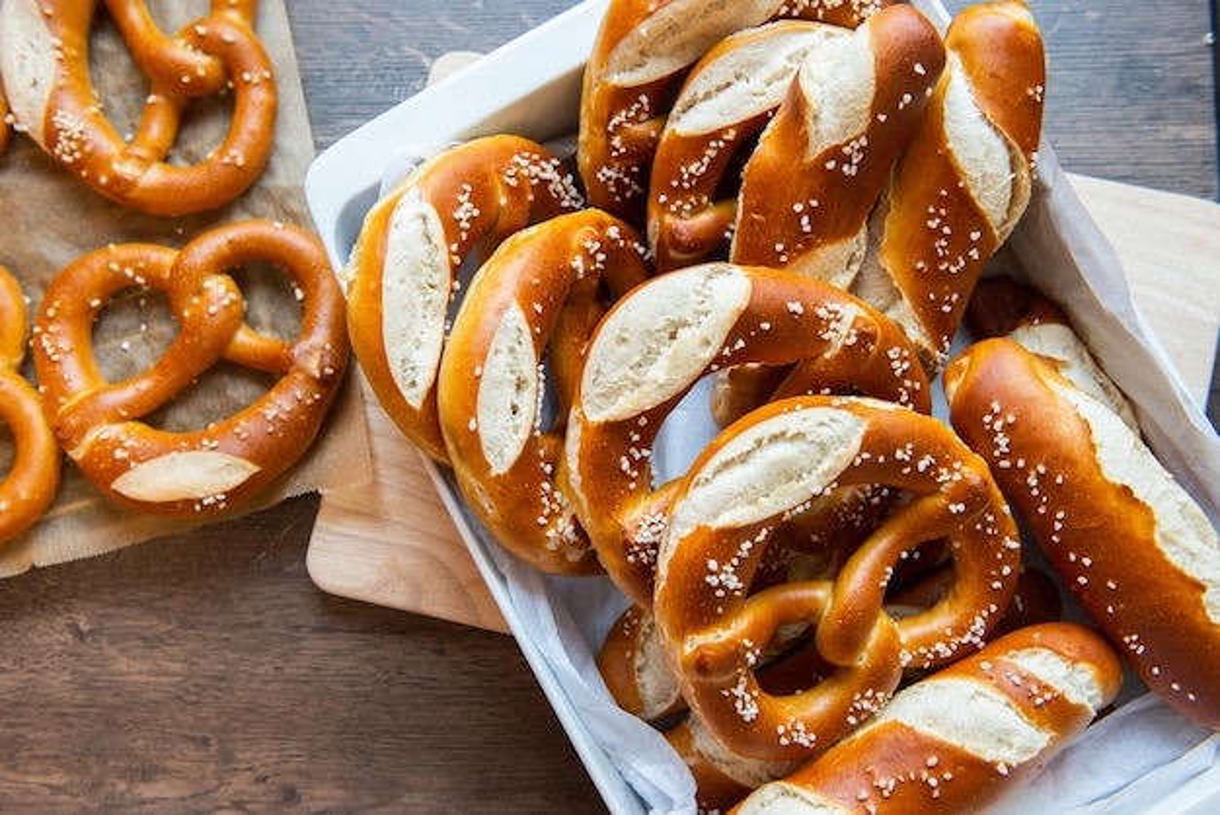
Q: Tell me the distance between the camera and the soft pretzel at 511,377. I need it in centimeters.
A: about 63.3 cm
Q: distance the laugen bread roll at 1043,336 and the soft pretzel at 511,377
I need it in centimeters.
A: about 21.7 cm
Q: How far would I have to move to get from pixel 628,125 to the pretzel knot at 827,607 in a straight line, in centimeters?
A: about 19.6 cm
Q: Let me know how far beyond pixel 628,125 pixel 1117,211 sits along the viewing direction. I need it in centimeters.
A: about 10.2 cm
